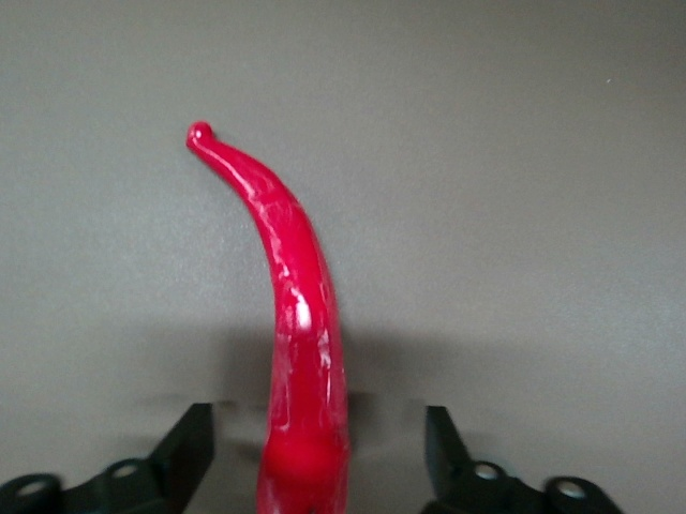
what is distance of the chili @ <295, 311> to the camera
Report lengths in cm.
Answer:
~14.6 cm
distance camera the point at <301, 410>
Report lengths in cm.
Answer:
~14.1 cm
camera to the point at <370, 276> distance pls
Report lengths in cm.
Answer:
~17.0 cm
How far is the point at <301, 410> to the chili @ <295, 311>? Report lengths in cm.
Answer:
~3.4 cm
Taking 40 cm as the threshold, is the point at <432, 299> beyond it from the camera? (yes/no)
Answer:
no
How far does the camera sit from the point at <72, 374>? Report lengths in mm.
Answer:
~156 mm
